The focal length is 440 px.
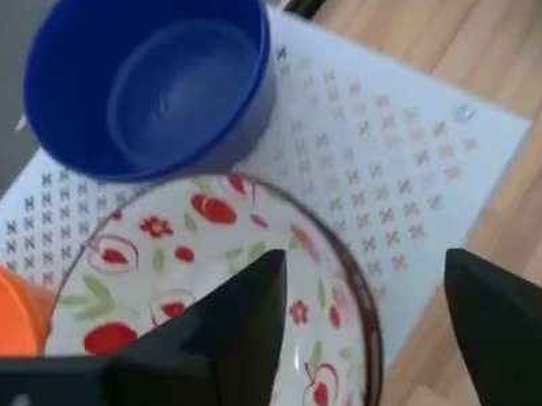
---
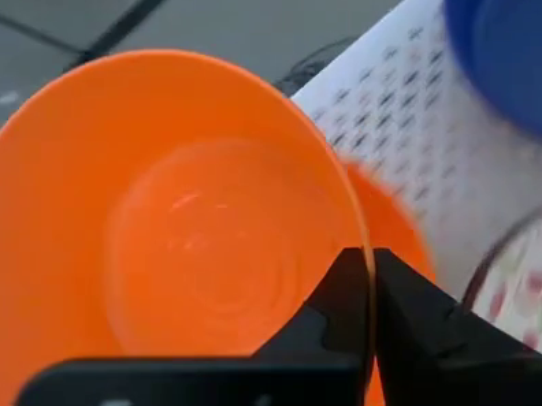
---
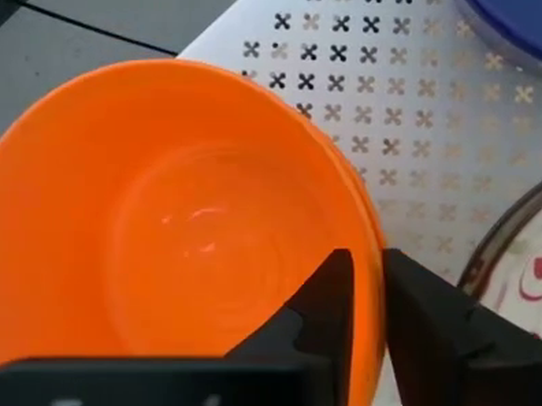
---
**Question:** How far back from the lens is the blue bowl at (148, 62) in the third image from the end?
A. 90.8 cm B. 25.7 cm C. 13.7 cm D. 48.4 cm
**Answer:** B

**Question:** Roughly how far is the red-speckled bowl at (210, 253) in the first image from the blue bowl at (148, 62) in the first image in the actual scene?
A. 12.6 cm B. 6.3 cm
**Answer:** A

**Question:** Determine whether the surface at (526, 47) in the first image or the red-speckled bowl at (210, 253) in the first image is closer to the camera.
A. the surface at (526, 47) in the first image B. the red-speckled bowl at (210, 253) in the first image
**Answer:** B

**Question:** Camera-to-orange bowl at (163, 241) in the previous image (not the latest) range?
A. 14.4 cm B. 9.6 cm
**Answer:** A

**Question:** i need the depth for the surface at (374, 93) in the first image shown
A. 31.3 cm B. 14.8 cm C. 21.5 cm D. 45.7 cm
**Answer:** C

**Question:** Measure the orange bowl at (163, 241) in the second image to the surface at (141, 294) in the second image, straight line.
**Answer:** 1.9 cm

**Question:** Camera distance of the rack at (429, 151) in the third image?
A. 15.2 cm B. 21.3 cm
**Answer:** A

